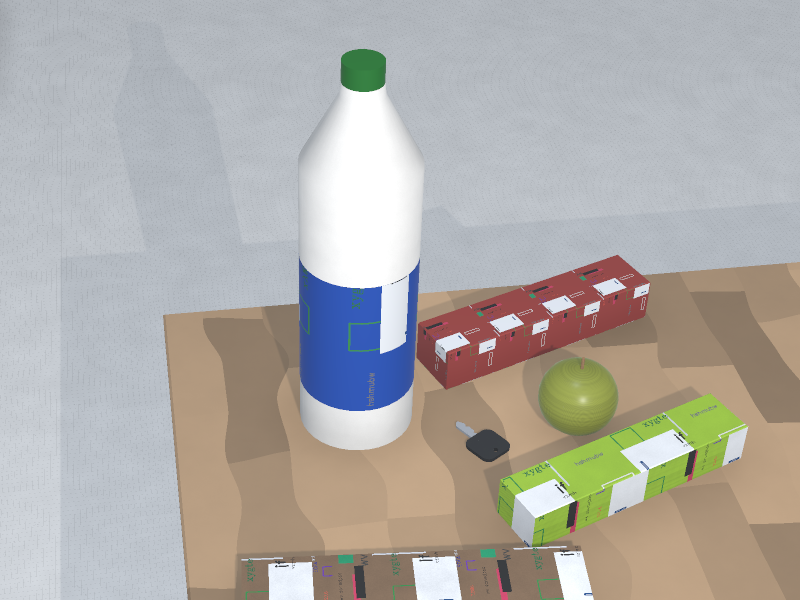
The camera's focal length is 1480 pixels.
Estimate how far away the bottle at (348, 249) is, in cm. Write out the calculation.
True size ≈ 8.5 cm
Edges: (299, 249), (419, 249)
Apparent size = 419 - 299 = 120 px
Depth = focal length * true size / apparent size = 1480 * 8.5 / 120 = 104.8 cm
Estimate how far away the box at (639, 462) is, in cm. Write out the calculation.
True size ≈ 20.0 cm
Edges: (504, 519), (740, 421)
Apparent size = sqrt((740 - 504)^2 + (519 - 421)^2) = 256 px
Depth = focal length * true size / apparent size = 1480 * 20.0 / 256 = 115.6 cm
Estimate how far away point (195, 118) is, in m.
2.855
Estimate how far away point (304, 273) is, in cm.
105.9
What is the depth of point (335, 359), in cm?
108.1
